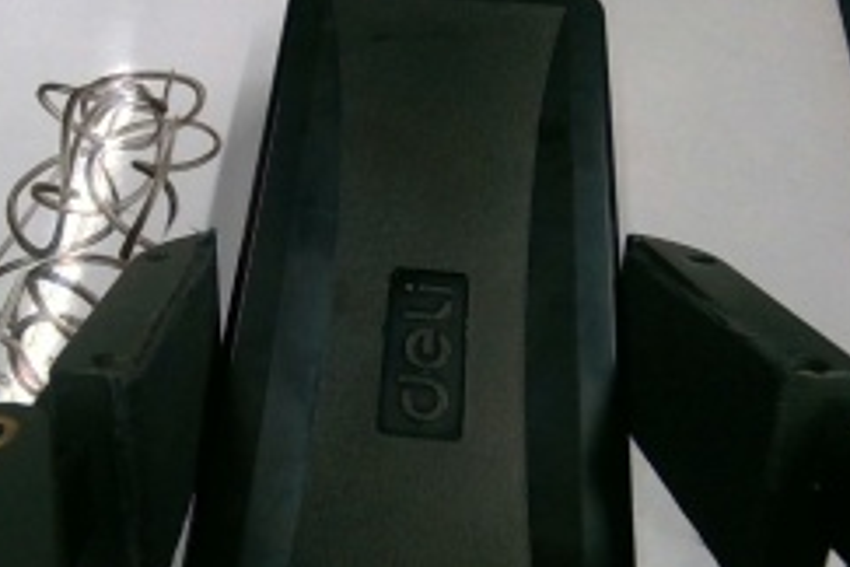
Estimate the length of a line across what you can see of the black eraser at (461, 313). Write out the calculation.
Physical size ≈ 4.2 cm
Endpoints: (232, 313), (613, 313)
Size in the image = 613 − 232 = 381 px
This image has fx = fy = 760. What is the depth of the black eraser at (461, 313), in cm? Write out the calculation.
Distance from the camera = focal length × physical size ÷ size in the image = 760 × 4.2 ÷ 381 = 8.4 cm
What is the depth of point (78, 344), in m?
0.07
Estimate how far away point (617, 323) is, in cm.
8.5
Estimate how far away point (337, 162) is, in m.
0.09
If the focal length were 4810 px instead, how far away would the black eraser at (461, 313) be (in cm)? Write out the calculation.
Distance from the camera = focal length × physical size ÷ size in the image = 4810 × 4.2 ÷ 381 = 53.0 cm
